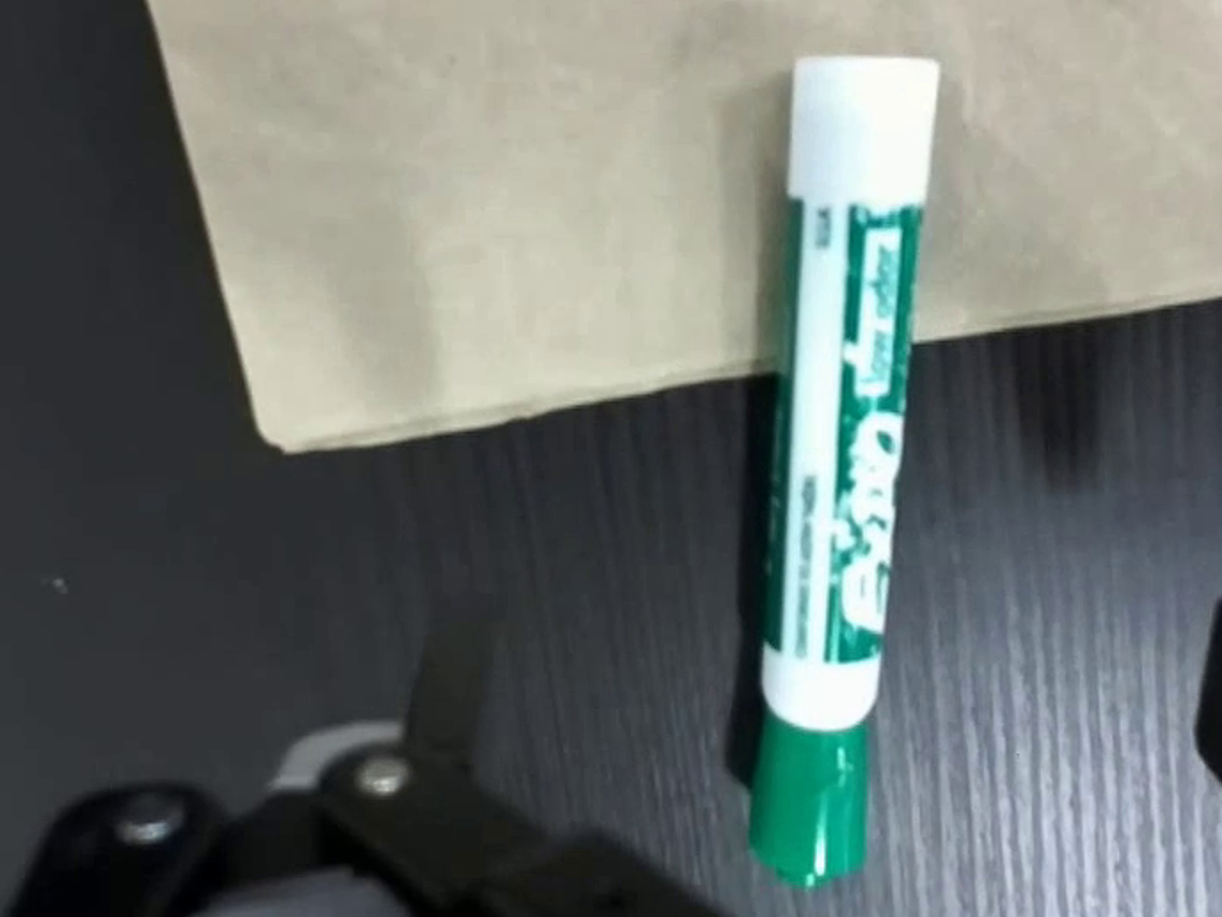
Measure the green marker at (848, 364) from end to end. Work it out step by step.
True size ≈ 11.5 cm
Opposite edges: (819, 881), (866, 60)
Size in the image = √((866 - 819)² + (881 - 60)²) = 822 px
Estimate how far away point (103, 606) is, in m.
0.204
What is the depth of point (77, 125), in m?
0.182
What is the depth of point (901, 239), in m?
0.164
